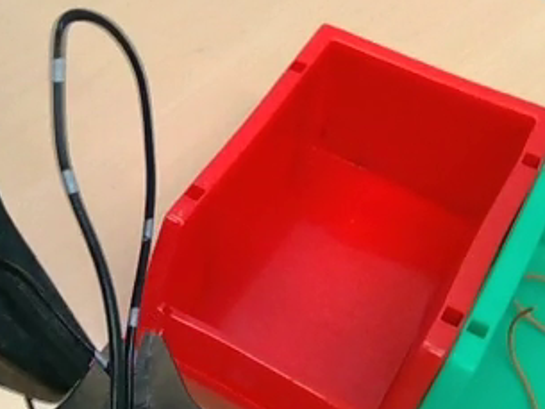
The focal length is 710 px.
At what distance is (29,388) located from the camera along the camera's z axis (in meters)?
0.132

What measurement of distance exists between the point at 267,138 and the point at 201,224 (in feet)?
0.184

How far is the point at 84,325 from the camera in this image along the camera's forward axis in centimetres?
34.0

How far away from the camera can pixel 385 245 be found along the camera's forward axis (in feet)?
1.244

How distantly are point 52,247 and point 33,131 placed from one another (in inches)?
3.42

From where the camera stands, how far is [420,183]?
393 mm

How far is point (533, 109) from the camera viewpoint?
13.25 inches

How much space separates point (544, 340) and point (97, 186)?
242mm

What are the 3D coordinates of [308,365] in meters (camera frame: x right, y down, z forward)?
(0.016, 0.076, 0.334)

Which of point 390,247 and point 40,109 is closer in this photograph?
point 390,247

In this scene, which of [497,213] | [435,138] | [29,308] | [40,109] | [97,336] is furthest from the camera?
[40,109]

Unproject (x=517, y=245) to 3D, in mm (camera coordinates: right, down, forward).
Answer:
(94, 17, 291)

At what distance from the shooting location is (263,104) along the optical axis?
0.329m

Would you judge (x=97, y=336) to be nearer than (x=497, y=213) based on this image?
No

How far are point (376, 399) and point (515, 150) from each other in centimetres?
13.0

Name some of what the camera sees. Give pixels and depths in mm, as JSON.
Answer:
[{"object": "red bin", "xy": [356, 275], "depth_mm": 367}]

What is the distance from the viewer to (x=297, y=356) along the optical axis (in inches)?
13.26

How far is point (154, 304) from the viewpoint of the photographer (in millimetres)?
297
